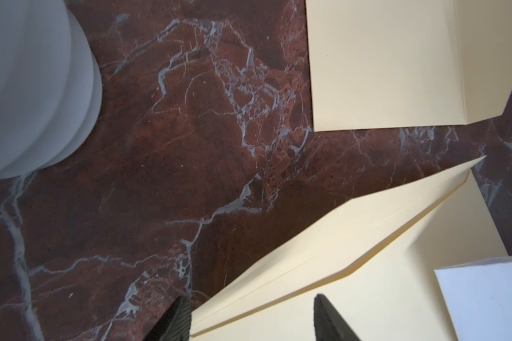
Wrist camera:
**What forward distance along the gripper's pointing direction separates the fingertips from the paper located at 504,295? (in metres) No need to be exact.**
0.02 m

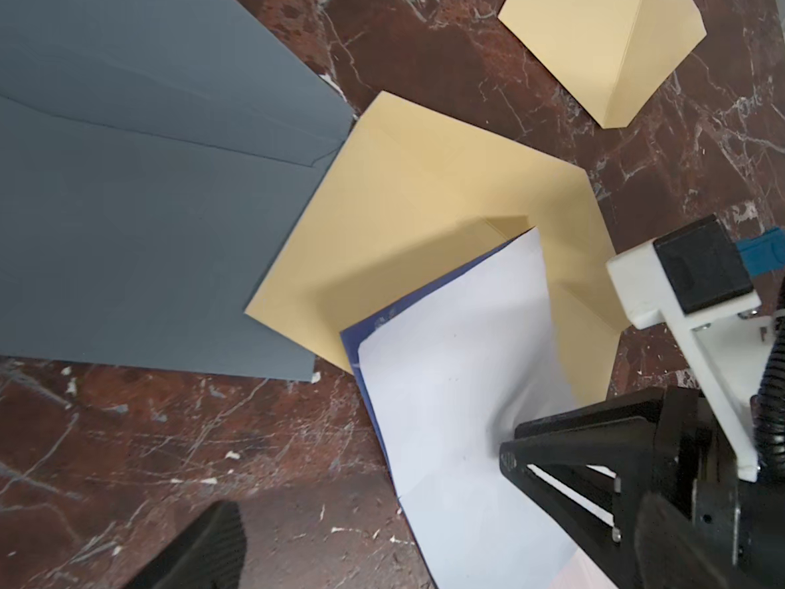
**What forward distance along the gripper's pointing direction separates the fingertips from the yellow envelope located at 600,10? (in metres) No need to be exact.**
0.35 m

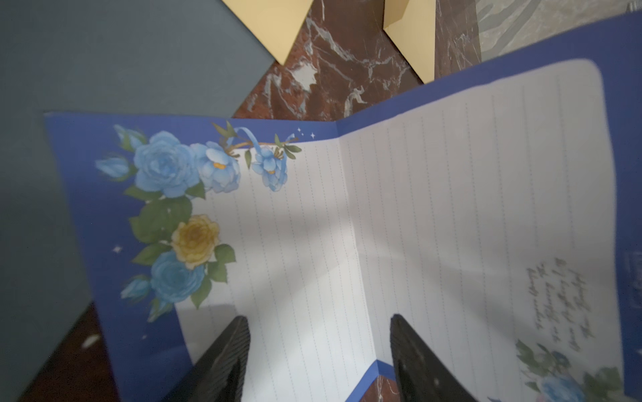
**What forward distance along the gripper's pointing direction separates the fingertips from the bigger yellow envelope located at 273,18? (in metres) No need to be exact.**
0.08 m

